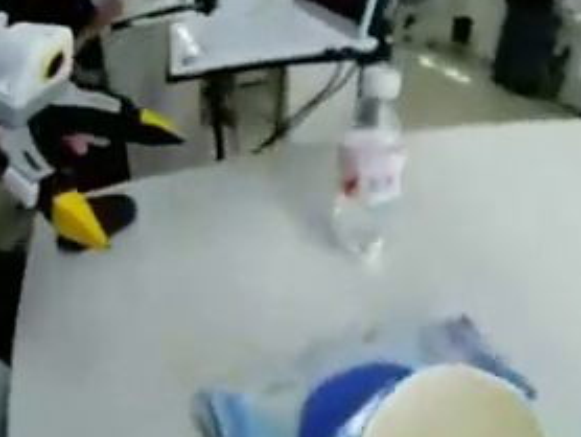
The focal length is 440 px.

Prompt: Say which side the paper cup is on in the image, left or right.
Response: right

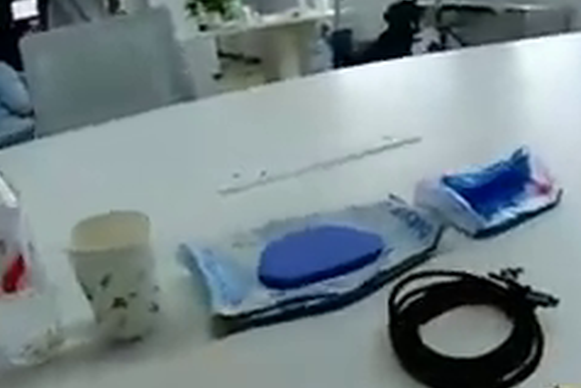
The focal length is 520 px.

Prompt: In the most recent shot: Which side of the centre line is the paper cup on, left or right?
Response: left

